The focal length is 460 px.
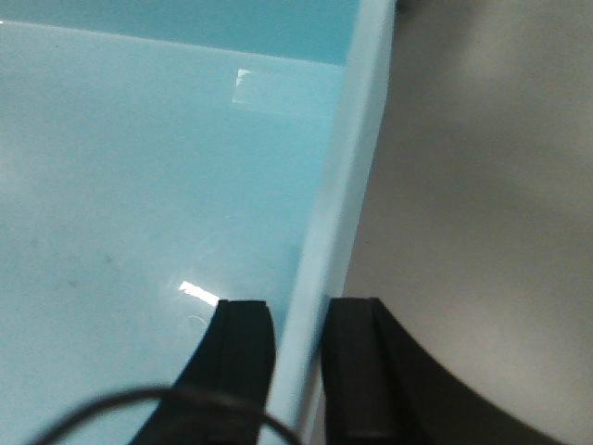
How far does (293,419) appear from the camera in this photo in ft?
0.315

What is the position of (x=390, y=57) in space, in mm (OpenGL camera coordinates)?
(97, 153, -470)

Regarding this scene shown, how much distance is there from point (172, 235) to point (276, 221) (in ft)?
0.164

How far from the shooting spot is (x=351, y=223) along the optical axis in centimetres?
22.7

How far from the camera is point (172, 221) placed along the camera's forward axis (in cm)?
22.0

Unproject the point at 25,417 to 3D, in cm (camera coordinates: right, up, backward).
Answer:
(-12.4, -9.7, -21.2)

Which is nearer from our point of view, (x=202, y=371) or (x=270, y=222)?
(x=202, y=371)

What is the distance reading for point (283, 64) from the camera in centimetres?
21.9

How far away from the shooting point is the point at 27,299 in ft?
0.735

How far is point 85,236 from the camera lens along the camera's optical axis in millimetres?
221

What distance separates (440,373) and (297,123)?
16.1 centimetres

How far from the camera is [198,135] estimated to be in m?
0.218

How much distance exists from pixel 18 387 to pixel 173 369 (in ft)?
0.242

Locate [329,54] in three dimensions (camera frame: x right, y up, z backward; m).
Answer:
(0.016, 0.072, -0.215)

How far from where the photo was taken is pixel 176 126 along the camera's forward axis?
0.216 metres

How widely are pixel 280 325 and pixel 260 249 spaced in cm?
4.6

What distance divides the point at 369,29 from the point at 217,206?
0.124m

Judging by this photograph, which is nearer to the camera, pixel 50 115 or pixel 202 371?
pixel 202 371

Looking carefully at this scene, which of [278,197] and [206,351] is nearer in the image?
[206,351]

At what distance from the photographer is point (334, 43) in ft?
0.683

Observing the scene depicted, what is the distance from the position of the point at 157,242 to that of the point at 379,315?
145 mm
